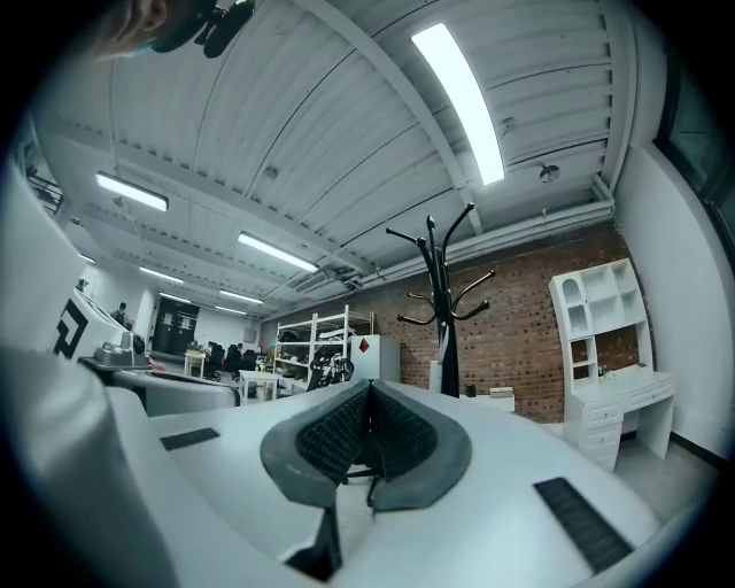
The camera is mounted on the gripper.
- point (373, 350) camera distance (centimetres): 220
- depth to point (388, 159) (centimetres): 135
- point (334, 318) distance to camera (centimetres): 286
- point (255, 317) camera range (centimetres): 604
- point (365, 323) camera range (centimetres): 319
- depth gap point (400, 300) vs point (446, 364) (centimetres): 245
